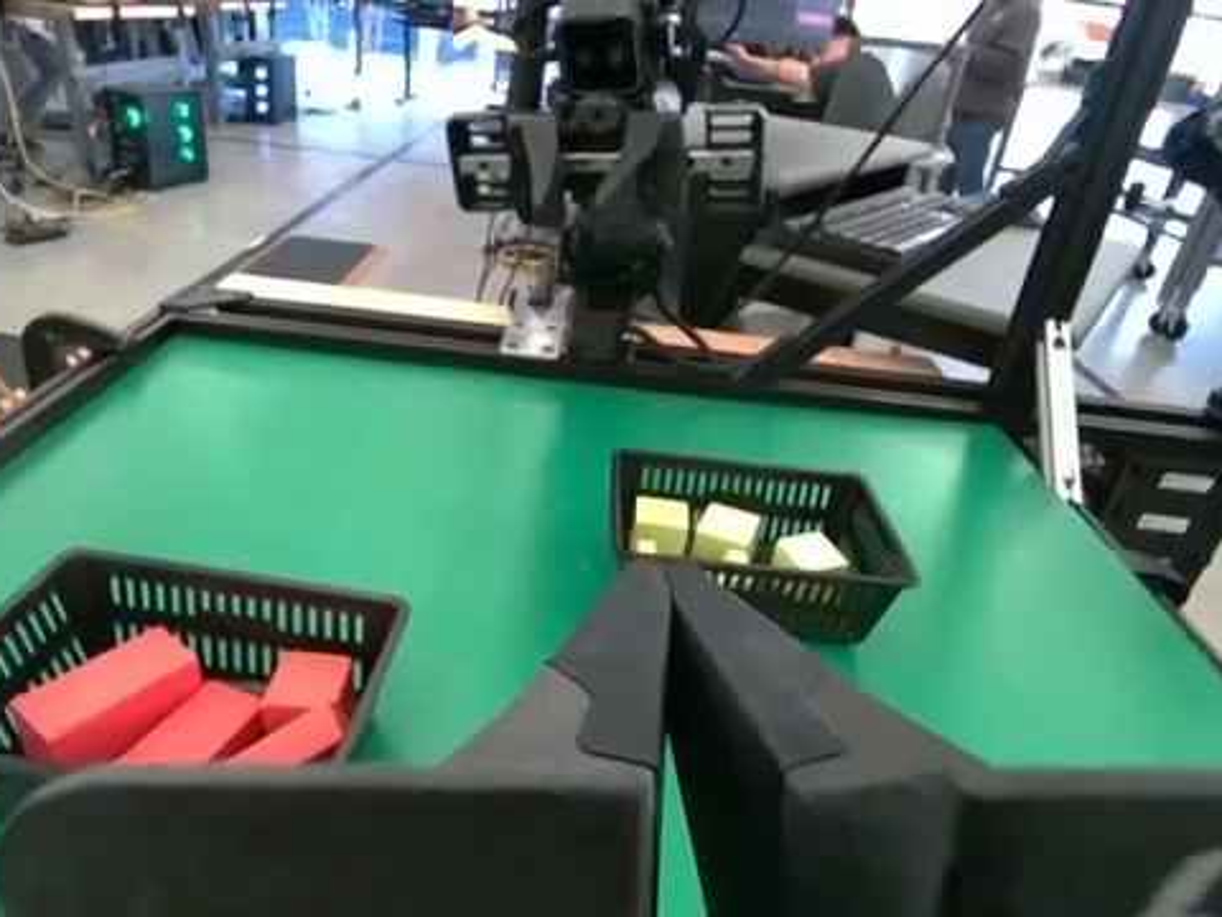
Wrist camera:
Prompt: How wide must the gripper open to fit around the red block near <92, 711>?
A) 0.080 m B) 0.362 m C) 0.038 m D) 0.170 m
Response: C)

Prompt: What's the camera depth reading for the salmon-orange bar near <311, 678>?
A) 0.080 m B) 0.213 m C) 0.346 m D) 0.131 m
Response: C)

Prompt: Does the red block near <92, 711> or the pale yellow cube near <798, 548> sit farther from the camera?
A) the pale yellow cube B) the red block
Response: A)

